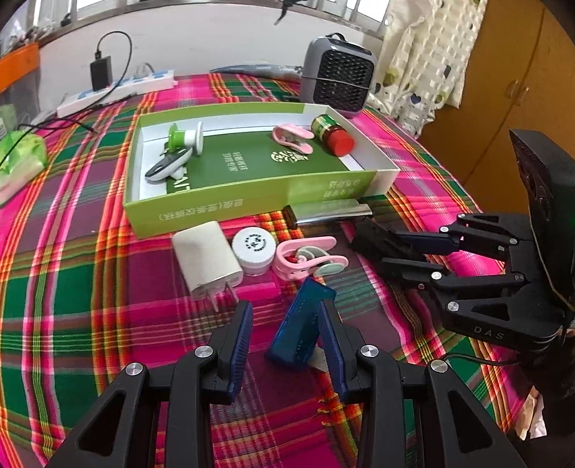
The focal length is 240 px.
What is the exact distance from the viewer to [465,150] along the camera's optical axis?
76.4 centimetres

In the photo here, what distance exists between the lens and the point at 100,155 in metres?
0.194

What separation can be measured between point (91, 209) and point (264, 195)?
0.152m

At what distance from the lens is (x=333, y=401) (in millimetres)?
107

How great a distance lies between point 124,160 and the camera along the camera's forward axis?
0.638ft

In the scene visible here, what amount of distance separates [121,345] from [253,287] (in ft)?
0.298

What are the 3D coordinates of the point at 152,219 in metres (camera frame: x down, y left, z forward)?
(-0.010, 0.087, 0.136)

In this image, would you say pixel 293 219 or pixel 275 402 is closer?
pixel 275 402

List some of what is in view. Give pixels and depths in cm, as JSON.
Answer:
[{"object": "white charger", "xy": [206, 261], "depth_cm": 12.7}, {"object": "grey heater", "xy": [336, 76], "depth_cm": 29.2}, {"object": "round white cap", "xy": [254, 249], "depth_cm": 14.0}, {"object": "red-lidded jar", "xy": [332, 134], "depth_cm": 24.6}, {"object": "pink clip", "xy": [292, 140], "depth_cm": 24.4}, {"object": "grey-white gadget", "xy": [167, 168], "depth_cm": 16.6}]

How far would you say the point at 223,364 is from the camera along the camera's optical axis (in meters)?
0.070

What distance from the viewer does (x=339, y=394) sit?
6.4 cm

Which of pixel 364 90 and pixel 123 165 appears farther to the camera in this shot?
pixel 364 90

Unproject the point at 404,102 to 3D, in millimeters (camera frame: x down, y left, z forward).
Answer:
(-542, -478, 771)

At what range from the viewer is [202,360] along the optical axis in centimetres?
6.9

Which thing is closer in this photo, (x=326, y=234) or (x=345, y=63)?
(x=326, y=234)

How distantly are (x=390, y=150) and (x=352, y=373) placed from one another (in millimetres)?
333

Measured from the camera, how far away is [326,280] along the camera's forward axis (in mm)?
157

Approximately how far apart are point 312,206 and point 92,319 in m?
0.179
